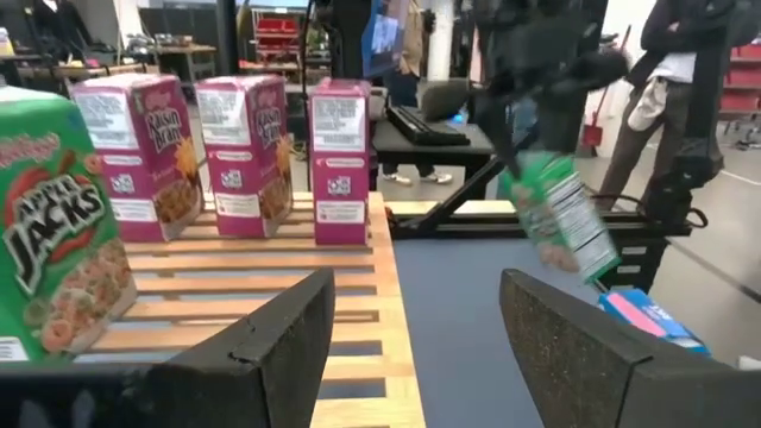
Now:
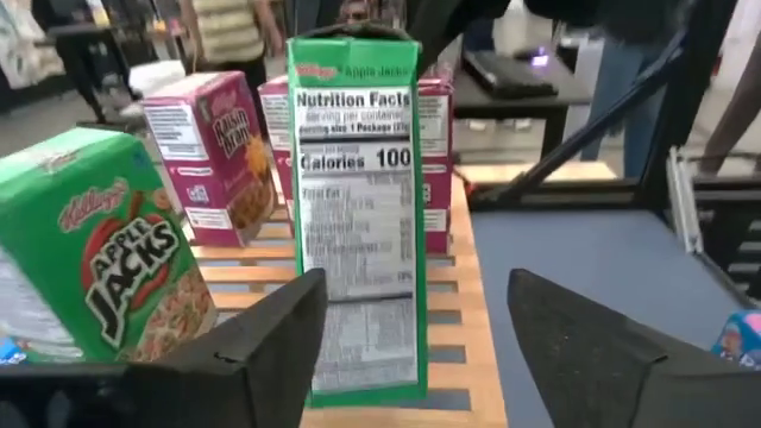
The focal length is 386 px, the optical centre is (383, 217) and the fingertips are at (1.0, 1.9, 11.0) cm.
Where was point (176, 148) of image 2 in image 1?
[105, 135]
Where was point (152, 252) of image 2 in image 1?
[77, 211]
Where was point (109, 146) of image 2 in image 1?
[46, 103]
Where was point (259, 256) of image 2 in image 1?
[184, 249]
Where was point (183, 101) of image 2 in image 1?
[118, 91]
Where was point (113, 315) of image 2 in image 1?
[30, 262]
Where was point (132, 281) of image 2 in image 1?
[53, 233]
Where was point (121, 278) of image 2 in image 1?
[43, 228]
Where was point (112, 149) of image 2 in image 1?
[48, 103]
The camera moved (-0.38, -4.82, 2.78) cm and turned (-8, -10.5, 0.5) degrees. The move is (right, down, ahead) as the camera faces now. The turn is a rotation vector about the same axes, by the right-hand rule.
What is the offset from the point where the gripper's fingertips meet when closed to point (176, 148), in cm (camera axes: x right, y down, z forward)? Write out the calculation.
In image 1: (105, 135)
Lens distortion: small
Corrected for the turn = (105, 135) rotated by (8, 10.5, -0.5) degrees = (192, 90)
Disparity in y = 90 - 148 = -58 px
Pixels from centre = 90 - 217 = -127 px
Depth = (focal length * move down - pixels from centre * move ahead) / disparity = (386 * (-4.82) - (-127) * 2.78) / (-58) = (-1860.52 - (-353.06)) / (-58) = -1507.46 / (-58) = 26.0 cm
Right of the camera: about -14.1 cm
Down from the camera: about -4.7 cm
From the fingertips = (right, down, depth) - fingertips = (-14.1, -4.7, 26.0) - (1.0, 1.9, 11.0) = (-15.1, -6.6, 15.0) cm
Between the fingers? no
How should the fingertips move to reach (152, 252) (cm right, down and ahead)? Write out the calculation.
In image 1: (77, 211)
Lens distortion: small
Corrected for the turn = (77, 211) rotated by (8, 10.5, -0.5) degrees = (176, 162)
Disparity in y = 162 - 252 = -90 px
Pixels from centre = 162 - 217 = -55 px
Depth = (focal length * move down - pixels from centre * move ahead) / disparity = (386 * (-4.82) - (-55) * 2.78) / (-90) = (-1860.52 - (-152.9)) / (-90) = -1707.62 / (-90) = 19.0 cm
Right of the camera = (x - centre x) * depth / focal length = (152 - 383) * 19.0 / 386 = -11.4 cm
Down from the camera = (y - centre y) * depth / focal length = (252 - 217) * 19.0 / 386 = 1.7 cm
From the fingertips = (right, down, depth) - fingertips = (-11.4, 1.7, 19.0) - (1.0, 1.9, 11.0) = (-12.4, -0.2, 8.0) cm
Between the fingers? no
